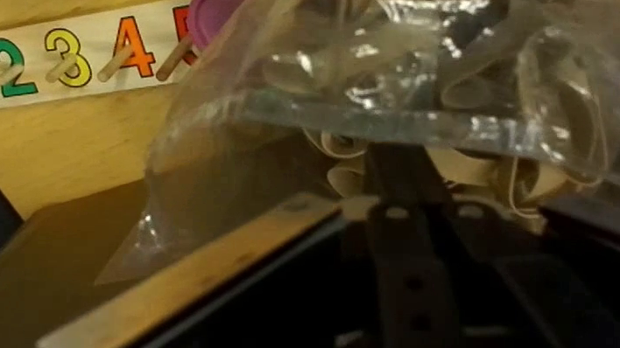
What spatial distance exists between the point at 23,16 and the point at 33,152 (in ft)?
0.348

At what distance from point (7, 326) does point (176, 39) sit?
0.190m

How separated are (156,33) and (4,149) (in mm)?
167

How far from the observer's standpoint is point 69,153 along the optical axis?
464mm

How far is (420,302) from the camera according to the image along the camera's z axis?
95mm

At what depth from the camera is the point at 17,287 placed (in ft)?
1.257

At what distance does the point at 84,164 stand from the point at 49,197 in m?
0.048

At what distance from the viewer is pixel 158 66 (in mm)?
408

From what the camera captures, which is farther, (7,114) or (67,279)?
(7,114)

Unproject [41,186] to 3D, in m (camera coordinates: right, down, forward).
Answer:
(-0.205, 0.009, 0.486)

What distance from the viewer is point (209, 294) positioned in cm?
10.1

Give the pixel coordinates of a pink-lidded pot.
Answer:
(221, 11)

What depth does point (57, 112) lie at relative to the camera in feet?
1.466

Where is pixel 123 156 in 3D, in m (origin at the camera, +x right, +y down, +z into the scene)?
(-0.134, -0.012, 0.457)

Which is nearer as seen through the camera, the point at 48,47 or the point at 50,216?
the point at 48,47

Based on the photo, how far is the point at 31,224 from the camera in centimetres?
47.2

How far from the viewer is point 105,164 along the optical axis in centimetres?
46.4
